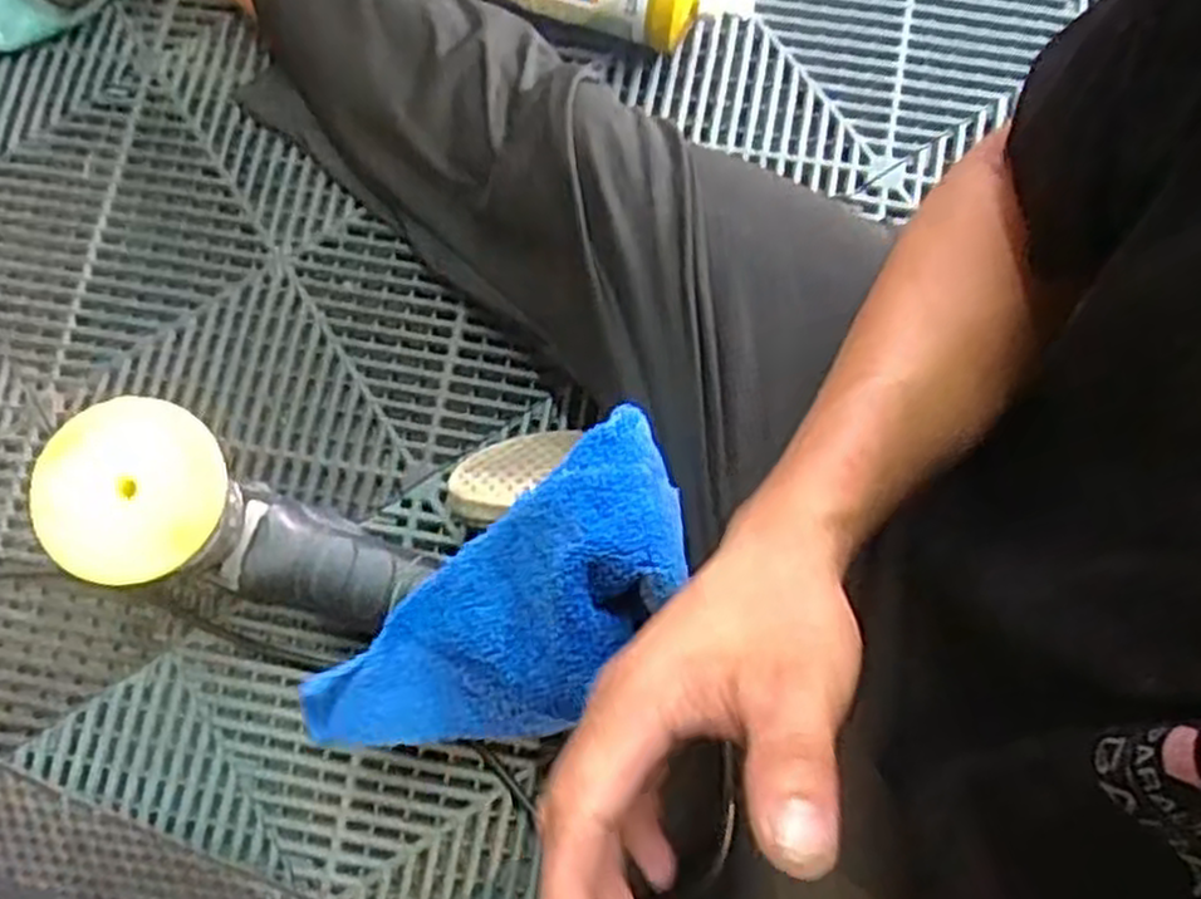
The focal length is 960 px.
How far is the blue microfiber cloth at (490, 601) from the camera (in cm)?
51.8
